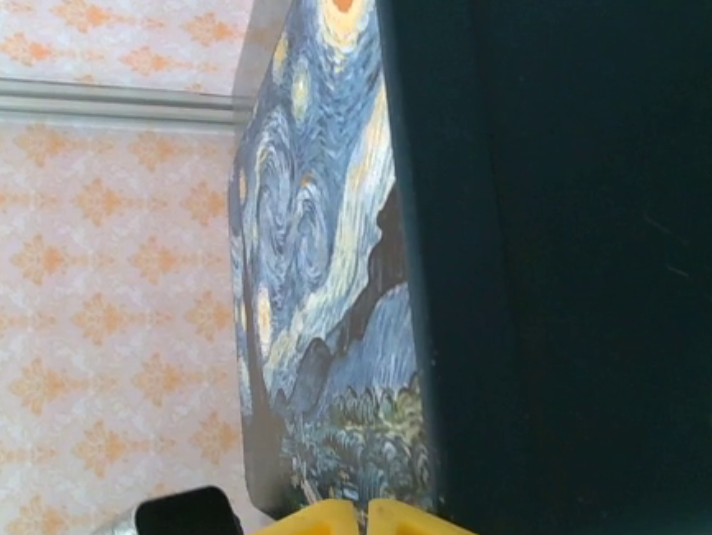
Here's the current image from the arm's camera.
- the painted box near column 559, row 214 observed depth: 10.3 centimeters
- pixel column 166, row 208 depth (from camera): 78.8 centimeters
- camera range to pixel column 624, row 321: 10.3 centimeters
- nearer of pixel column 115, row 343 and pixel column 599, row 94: pixel column 599, row 94
